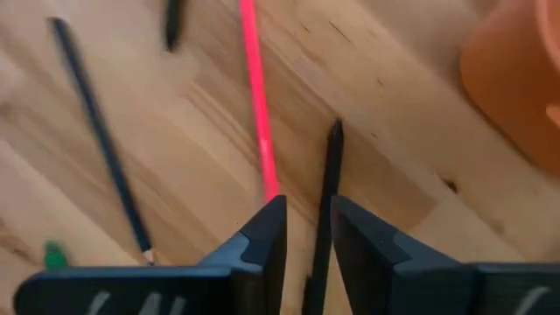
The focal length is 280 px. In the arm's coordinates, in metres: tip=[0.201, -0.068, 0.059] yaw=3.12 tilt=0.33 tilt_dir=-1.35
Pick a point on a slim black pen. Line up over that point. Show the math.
Slim black pen: pixel (68, 49)
Where the gripper would land: (311, 183)
Gap right in the picture ≈ -0.162 m
Gap up in the picture ≈ 0.088 m
Picture right, in the arm's axes = (cos(yaw), sin(yaw)) = (cos(3.12), sin(3.12)) = (-1.000, 0.022)
Picture up, in the arm's axes = (-sin(yaw), cos(yaw)) = (-0.022, -1.000)
Move = gap right * picture right + gap up * picture up = -0.162 * (-1.000, 0.022) + 0.088 * (-0.022, -1.000) = (0.160, -0.092) m
New position = tip + move = (0.201, -0.068) + (0.160, -0.092) = (0.361, -0.160) m
Length of the move = sqrt(0.160^2 + (-0.092)^2) = 0.185 m
Lined up to begin with (within 0.02 m)? 0.185 >= 0.02, so no
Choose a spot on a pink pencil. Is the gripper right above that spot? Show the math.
Pink pencil: pixel (271, 186)
Where the gripper would land: (311, 183)
Gap right in the picture ≈ -0.025 m
Gap up in the picture ≈ -0.003 m
Picture right, in the arm's axes = (cos(yaw), sin(yaw)) = (cos(3.12), sin(3.12)) = (-1.000, 0.022)
Picture up, in the arm's axes = (-sin(yaw), cos(yaw)) = (-0.022, -1.000)
Move = gap right * picture right + gap up * picture up = -0.025 * (-1.000, 0.022) + (-0.003) * (-0.022, -1.000) = (0.025, 0.002) m
New position = tip + move = (0.201, -0.068) + (0.025, 0.002) = (0.226, -0.066) m
Length of the move = sqrt(0.025^2 + 0.002^2) = 0.025 m
Lined up (within 0.02 m)? 0.025 >= 0.02, so no
